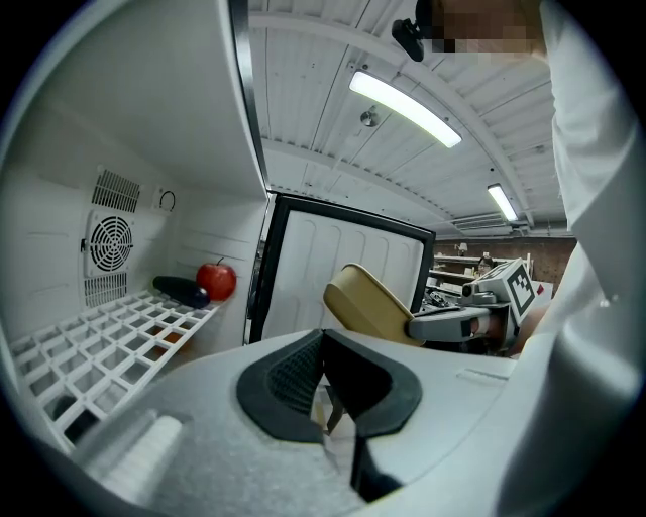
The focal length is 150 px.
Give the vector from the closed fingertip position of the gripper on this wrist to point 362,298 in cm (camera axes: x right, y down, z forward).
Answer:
(4.4, 0.0, 7.5)

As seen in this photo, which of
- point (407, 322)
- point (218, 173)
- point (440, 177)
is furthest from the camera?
point (440, 177)

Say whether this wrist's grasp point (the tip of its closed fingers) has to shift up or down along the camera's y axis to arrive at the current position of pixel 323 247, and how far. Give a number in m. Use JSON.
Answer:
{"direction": "up", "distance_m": 0.072}

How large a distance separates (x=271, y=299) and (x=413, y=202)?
3772 millimetres

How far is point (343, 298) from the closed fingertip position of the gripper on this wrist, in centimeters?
8.1

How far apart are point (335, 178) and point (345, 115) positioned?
168.1 centimetres

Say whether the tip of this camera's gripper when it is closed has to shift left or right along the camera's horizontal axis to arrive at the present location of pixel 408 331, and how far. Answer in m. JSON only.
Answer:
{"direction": "right", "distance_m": 0.097}

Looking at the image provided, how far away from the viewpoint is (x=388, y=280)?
34.6 centimetres

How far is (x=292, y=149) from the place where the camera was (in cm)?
237.7

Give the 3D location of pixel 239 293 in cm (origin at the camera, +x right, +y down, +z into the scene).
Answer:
(-18.9, 8.6, 32.1)

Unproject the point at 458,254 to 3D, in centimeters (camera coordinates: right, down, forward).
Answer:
(380.8, -3.3, 340.0)

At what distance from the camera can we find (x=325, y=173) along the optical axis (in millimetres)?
3064

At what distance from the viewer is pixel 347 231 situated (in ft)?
1.14

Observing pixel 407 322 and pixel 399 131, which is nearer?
pixel 407 322

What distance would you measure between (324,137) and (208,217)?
2517 millimetres

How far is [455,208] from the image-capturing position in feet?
9.65

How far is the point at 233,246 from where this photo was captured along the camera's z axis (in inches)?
12.38

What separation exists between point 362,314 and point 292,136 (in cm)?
288.4

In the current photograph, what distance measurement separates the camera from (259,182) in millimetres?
233

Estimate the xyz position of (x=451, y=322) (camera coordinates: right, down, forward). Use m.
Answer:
(0.147, 0.075, 0.133)

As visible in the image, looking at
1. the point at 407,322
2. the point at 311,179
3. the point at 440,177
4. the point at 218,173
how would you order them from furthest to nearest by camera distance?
the point at 311,179
the point at 440,177
the point at 218,173
the point at 407,322

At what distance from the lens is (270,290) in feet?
1.07

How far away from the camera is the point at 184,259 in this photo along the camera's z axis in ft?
0.92

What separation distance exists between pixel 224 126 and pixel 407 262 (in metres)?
0.41

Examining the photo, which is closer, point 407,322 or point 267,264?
point 407,322

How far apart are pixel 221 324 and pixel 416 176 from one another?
3.33m
